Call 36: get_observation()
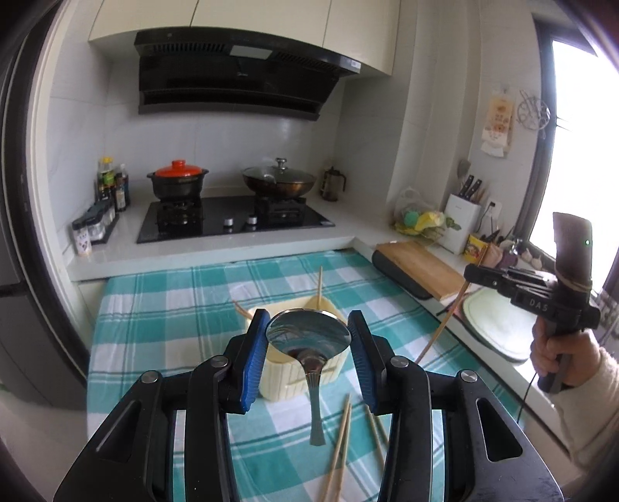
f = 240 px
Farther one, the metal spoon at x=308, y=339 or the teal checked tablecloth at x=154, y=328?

The teal checked tablecloth

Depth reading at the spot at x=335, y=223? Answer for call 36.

1012 millimeters

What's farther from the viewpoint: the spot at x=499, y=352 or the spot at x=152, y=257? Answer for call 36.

The spot at x=152, y=257

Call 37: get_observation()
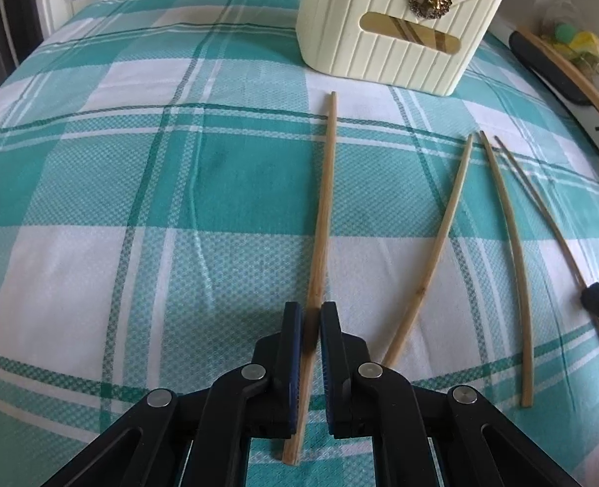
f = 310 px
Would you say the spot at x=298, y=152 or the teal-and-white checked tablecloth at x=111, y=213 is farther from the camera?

The spot at x=298, y=152

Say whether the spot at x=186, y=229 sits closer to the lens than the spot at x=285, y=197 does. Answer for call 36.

Yep

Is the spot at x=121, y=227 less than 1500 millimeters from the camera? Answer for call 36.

Yep

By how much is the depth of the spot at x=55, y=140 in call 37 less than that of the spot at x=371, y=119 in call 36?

870 millimeters

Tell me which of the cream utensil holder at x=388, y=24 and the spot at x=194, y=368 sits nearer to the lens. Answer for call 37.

The spot at x=194, y=368

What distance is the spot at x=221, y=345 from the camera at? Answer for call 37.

119 millimeters

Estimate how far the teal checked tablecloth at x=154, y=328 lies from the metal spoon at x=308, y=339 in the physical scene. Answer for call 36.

502 millimeters

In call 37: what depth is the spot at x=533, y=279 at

163 millimeters

